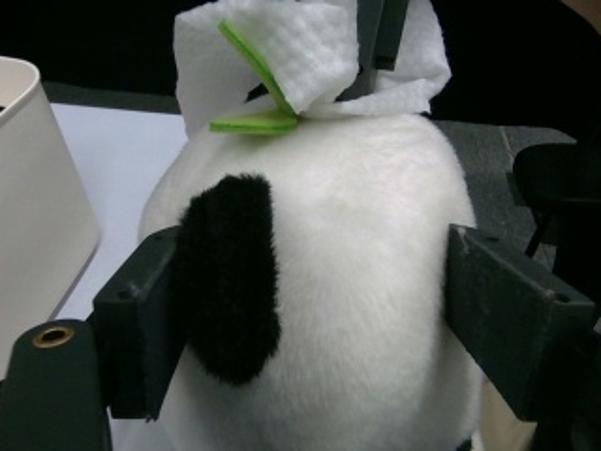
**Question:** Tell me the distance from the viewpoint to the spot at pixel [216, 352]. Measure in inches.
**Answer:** Its depth is about 3.2 inches.

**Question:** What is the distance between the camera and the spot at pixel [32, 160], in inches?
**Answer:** 9.5 inches from the camera.

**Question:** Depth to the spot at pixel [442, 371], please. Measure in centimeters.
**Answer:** 9.3 centimeters, roughly.

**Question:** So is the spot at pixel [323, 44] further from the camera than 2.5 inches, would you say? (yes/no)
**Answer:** yes

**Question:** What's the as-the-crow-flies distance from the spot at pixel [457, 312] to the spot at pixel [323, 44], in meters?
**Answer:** approx 0.071 meters

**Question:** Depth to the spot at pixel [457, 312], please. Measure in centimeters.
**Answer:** 9.2 centimeters, roughly.

